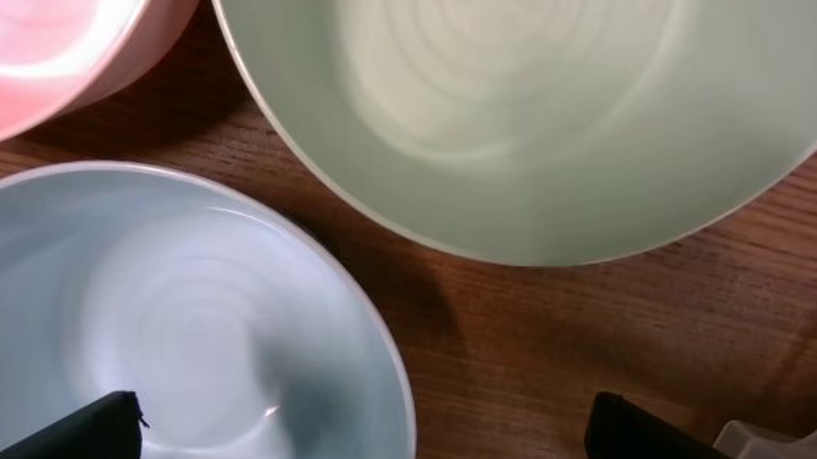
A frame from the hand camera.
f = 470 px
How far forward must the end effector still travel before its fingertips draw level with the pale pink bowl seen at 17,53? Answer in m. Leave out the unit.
0.07

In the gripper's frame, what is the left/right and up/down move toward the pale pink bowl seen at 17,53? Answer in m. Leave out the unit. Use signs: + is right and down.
-0.09, -0.06

